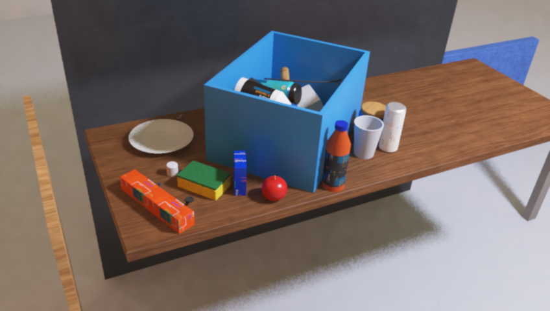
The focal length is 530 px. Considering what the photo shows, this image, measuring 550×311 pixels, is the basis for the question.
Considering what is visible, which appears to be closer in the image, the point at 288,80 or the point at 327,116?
the point at 327,116

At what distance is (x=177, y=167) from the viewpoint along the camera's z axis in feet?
4.29

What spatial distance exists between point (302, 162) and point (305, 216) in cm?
112.7

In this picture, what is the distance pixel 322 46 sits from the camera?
1.51 m

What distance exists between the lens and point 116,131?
146.7 cm

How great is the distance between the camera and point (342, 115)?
53.25 inches

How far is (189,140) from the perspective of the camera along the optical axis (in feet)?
4.64

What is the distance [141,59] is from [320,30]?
62.9cm

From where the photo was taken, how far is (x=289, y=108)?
3.893 feet

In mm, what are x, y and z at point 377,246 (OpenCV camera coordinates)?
(440, 390, 2250)

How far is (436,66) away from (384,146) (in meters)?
0.66

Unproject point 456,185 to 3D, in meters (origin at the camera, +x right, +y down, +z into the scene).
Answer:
(0.914, 0.151, 2.638)

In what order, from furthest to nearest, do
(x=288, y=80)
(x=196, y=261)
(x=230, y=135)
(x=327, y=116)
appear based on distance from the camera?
1. (x=196, y=261)
2. (x=288, y=80)
3. (x=230, y=135)
4. (x=327, y=116)

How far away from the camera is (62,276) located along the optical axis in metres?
1.04

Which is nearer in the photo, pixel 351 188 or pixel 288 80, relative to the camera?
pixel 351 188

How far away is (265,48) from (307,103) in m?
0.23

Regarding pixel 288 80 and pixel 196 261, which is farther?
pixel 196 261

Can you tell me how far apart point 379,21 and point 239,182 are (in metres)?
1.01

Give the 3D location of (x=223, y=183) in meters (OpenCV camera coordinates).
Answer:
(-0.123, 0.067, 1.251)

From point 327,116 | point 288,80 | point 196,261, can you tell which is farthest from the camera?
point 196,261

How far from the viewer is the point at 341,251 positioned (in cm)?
221.3

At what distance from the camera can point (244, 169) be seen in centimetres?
121.8

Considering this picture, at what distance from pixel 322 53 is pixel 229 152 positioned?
0.43 m
